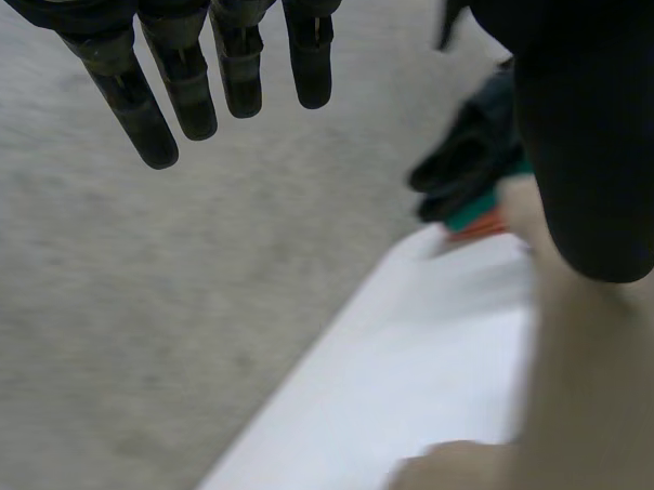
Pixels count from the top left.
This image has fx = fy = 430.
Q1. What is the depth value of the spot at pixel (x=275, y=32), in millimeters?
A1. It's about 924 millimeters away.

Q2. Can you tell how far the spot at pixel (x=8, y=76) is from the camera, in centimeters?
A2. I'd estimate 58.6 centimeters.

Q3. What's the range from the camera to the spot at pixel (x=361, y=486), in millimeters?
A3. I'd say 341 millimeters.

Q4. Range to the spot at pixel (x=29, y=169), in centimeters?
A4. The depth is 56.5 centimeters.

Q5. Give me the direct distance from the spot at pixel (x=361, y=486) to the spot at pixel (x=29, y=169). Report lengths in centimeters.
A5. Approximately 57.0 centimeters.

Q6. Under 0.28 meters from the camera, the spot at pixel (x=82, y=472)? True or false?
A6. False

